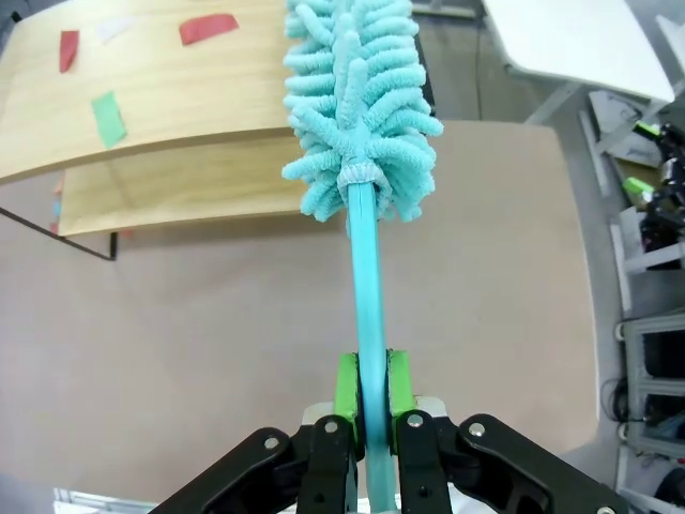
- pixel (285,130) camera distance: 24.4cm.
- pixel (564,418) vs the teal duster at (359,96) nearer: The teal duster at (359,96).
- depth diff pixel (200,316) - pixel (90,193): 14.6cm.
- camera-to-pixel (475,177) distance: 62.2cm.
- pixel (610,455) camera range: 147.7cm.
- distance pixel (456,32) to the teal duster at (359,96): 196.8cm.
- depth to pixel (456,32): 166.6cm.
